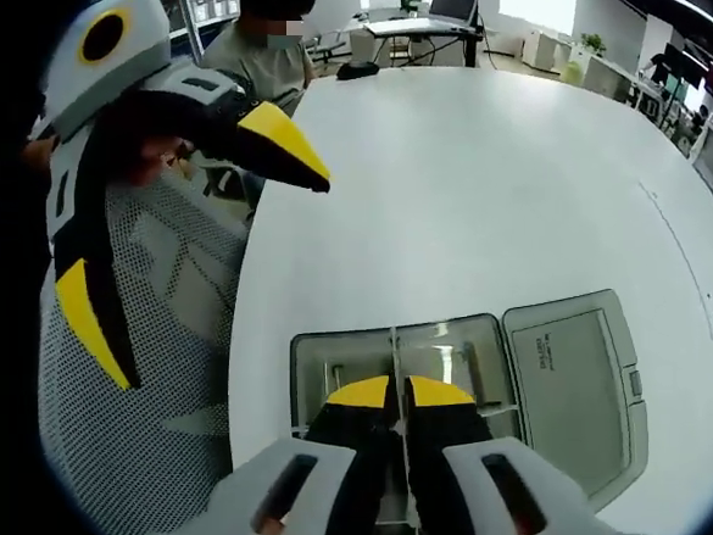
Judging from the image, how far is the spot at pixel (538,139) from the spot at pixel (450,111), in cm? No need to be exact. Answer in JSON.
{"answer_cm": 15}
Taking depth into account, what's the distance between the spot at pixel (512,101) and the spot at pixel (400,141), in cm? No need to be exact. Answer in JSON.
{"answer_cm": 28}
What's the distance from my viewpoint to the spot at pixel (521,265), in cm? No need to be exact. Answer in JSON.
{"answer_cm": 19}
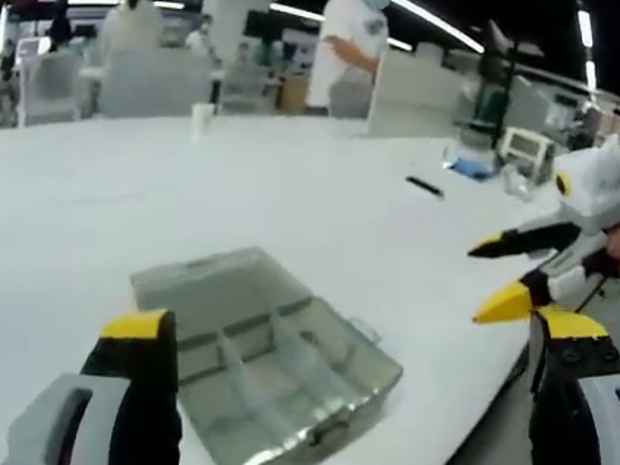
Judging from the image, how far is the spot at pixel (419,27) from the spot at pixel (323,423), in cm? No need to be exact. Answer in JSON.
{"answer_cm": 575}
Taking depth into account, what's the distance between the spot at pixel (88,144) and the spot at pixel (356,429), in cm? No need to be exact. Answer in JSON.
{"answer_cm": 85}
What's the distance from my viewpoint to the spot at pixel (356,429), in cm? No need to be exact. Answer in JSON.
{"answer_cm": 23}
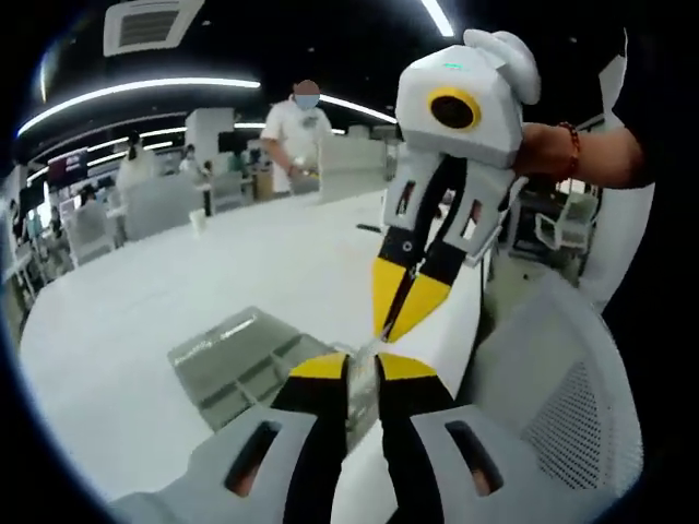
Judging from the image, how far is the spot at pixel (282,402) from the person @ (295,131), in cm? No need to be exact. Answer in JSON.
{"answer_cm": 168}
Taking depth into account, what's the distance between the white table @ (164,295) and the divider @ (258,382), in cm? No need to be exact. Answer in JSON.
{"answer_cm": 35}
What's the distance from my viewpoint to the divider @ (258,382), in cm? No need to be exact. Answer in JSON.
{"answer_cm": 22}
